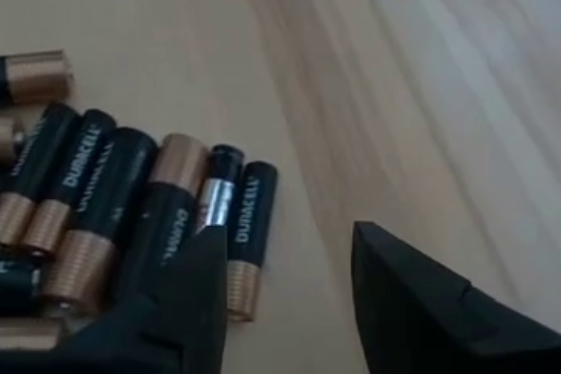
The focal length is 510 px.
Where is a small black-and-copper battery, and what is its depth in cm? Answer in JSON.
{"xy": [249, 227], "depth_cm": 13.4}
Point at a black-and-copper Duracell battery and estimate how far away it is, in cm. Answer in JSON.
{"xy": [8, 79], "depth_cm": 14.3}
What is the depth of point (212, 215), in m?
0.133
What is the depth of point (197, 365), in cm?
7.1
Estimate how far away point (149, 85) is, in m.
0.161
